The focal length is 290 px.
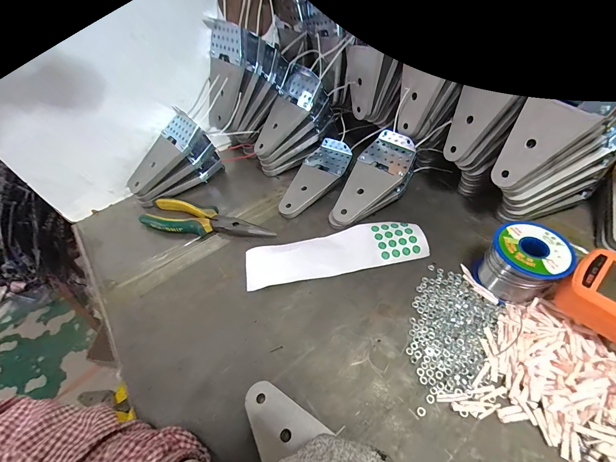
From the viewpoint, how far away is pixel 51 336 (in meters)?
1.193

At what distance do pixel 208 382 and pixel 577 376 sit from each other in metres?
0.321

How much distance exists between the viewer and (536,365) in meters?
0.250

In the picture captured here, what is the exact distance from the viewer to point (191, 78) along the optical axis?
567mm

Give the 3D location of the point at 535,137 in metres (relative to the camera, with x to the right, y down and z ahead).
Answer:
(0.233, -0.096, 0.292)

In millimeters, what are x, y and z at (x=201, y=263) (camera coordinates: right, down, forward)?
(-136, 41, 363)

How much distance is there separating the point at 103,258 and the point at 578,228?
2.032 ft

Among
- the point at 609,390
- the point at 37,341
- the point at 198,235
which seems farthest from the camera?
the point at 37,341

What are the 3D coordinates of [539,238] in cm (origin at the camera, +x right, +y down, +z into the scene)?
(22.6, 0.8, 27.8)

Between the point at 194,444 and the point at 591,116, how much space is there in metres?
0.432

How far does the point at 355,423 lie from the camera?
9.72 inches

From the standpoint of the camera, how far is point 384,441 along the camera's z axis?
0.237 metres

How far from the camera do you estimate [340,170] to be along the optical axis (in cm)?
41.9

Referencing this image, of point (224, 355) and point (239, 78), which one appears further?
point (239, 78)

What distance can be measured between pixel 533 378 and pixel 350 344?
158 millimetres

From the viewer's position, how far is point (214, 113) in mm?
449

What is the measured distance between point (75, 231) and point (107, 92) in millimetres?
214

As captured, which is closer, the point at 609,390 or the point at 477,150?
the point at 609,390

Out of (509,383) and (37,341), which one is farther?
(37,341)

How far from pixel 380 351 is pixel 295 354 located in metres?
0.085

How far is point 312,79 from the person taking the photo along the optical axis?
41.0cm

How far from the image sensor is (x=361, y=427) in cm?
24.5

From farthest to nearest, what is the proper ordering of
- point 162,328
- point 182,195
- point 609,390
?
1. point 182,195
2. point 162,328
3. point 609,390
